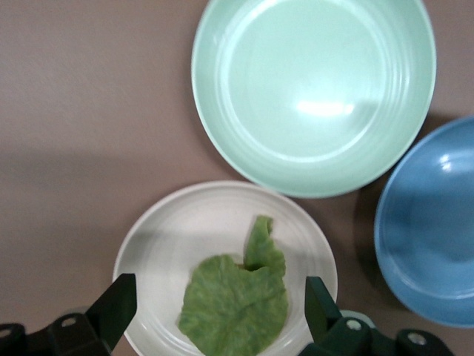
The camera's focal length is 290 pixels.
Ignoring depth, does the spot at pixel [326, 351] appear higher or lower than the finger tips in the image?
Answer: lower
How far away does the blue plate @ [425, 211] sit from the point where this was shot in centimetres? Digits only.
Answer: 26.9
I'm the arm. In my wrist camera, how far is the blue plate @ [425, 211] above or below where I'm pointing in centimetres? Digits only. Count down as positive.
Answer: -2.5
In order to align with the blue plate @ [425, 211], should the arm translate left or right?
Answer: right
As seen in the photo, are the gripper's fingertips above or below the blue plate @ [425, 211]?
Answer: below
